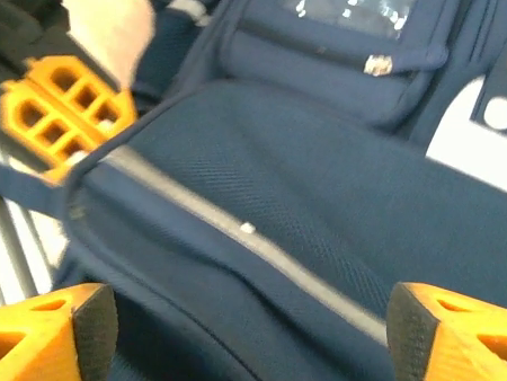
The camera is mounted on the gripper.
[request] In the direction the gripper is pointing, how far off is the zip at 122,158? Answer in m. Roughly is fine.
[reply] I'd say 0.09 m.
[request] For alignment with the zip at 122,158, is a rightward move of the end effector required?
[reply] nope
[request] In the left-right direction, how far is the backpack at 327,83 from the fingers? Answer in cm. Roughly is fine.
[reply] My estimate is 4 cm to the right.
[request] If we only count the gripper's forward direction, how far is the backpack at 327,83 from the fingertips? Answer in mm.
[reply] About 163 mm, forward only.
